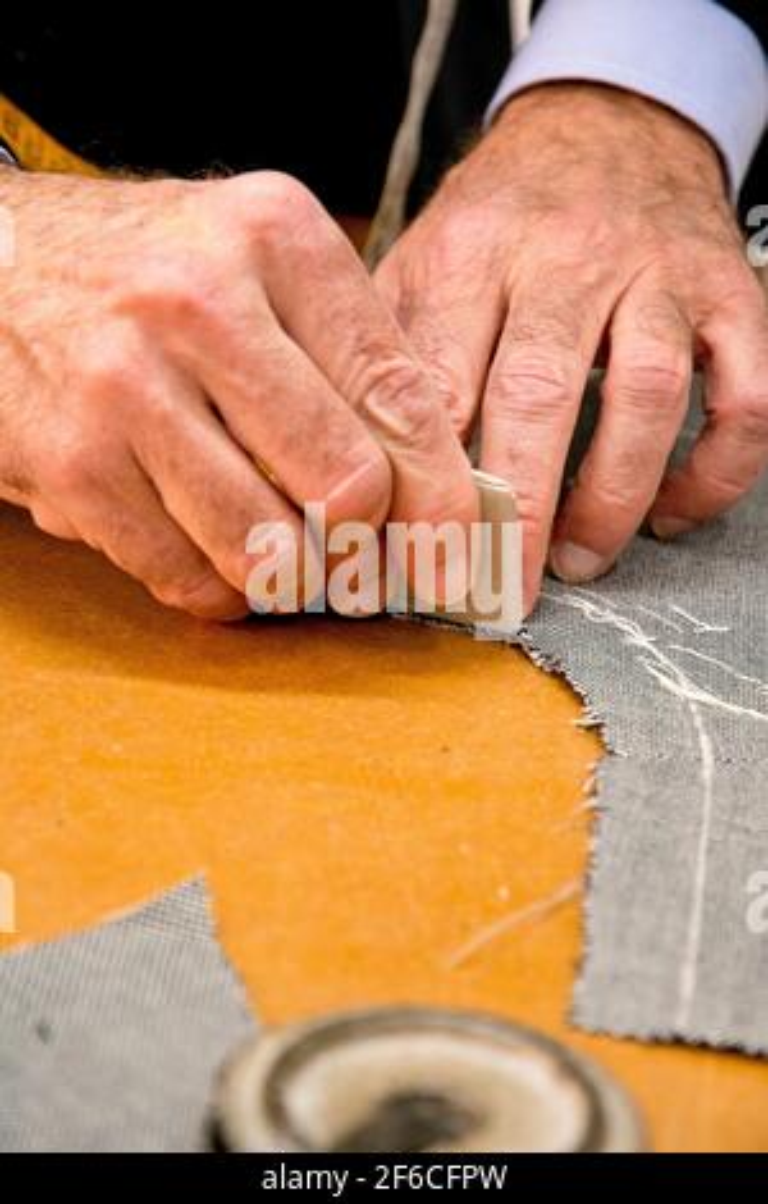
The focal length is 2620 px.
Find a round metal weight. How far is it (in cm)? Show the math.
Pixel: (421, 1090)
Endpoints: (221, 1084), (631, 1105)
Size in pixels = √((631 - 221)² + (1105 - 1084)²) = 411 px
Real size ≈ 8.0 cm
Depth = focal length · real size / size in pixels = 2620 · 8.0 / 411 = 51.0 cm
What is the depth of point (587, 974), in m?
0.558
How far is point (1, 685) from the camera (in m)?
0.669
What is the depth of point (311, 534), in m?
0.686
